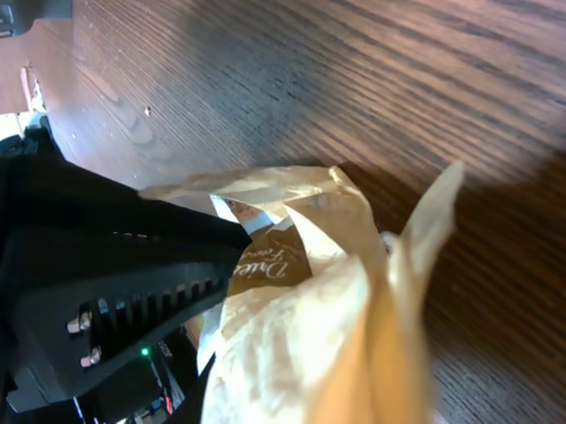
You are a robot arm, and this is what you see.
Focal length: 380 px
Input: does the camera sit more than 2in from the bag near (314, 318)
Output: yes
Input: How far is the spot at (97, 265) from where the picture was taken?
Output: around 4in
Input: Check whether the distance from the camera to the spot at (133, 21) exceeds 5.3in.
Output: yes
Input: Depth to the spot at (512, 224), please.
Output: around 3in
